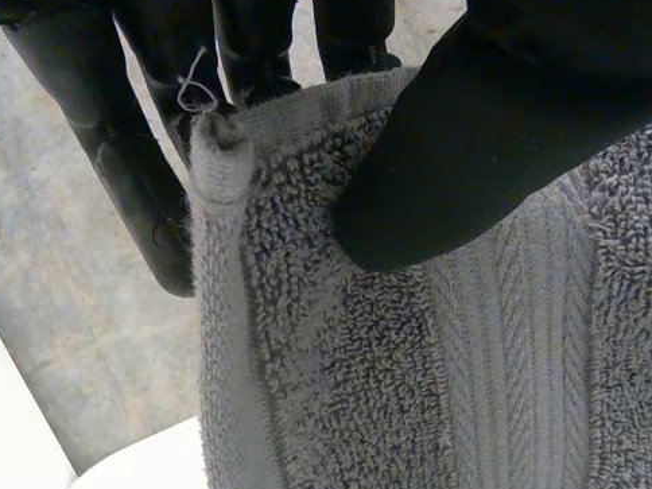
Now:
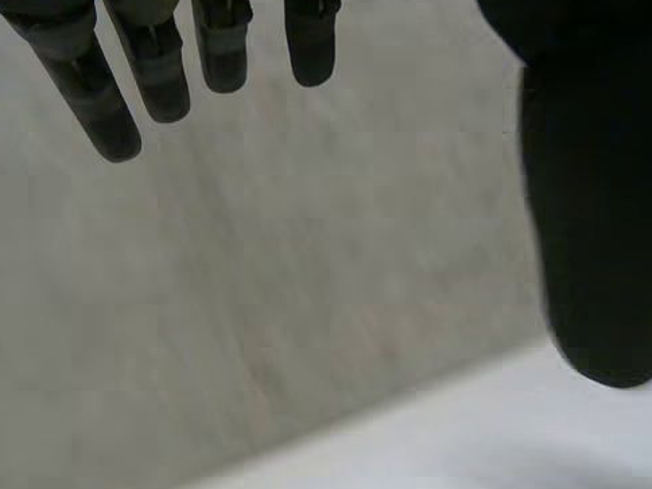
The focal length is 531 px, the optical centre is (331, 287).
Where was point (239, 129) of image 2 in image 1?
out of view
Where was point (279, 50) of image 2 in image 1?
out of view
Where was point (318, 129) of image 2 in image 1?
out of view
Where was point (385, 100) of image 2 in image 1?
out of view
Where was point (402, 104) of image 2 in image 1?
out of view
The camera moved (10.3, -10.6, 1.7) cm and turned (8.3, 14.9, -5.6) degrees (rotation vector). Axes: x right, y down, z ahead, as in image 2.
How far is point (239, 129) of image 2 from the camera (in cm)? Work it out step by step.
Same point in image 1: out of view, so can't triangulate
Depth ≈ 67.4 cm
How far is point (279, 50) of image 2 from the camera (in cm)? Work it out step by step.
Same point in image 1: out of view, so can't triangulate
Depth ≈ 69.1 cm
